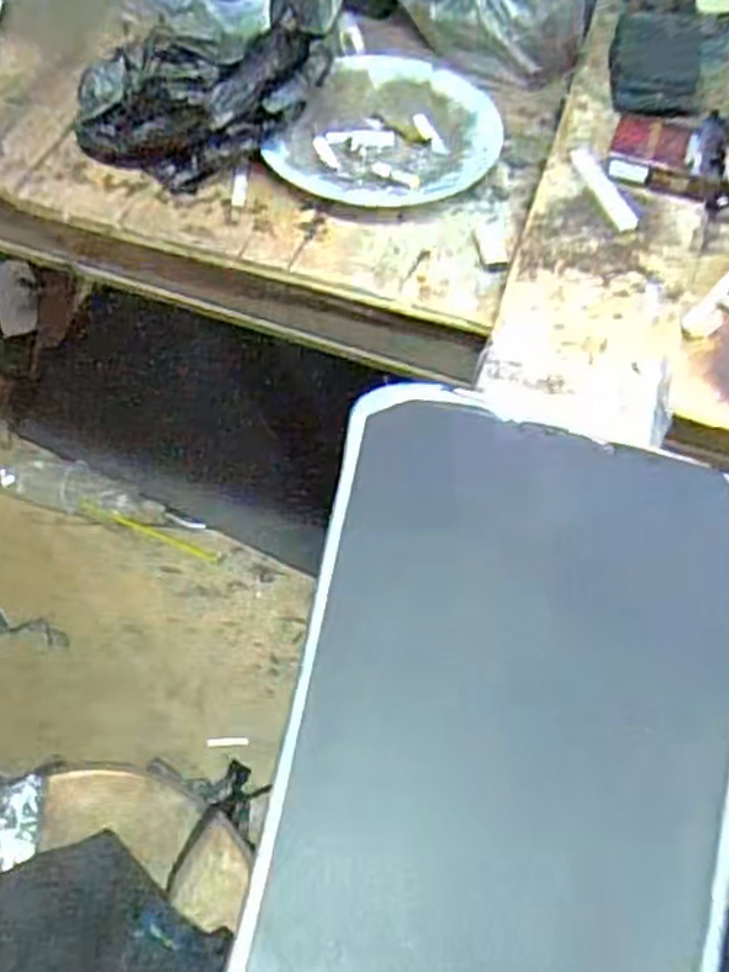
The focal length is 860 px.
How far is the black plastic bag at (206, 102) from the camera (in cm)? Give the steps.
Edge pixels: (76, 113), (329, 70)
Physical size ≈ 20.4 cm
Size in pixels = √((329 − 76)² + (113 − 70)²) = 257 px
Distance = focal length × physical size ÷ size in pixels = 860 × 20.4 ÷ 257 = 68.3 cm
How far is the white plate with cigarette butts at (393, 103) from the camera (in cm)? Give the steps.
Edge pixels: (261, 147), (503, 147)
Physical size ≈ 19.9 cm
Size in pixels = 503 − 261 = 242 px
Distance = focal length × physical size ÷ size in pixels = 860 × 19.9 ÷ 242 = 70.7 cm
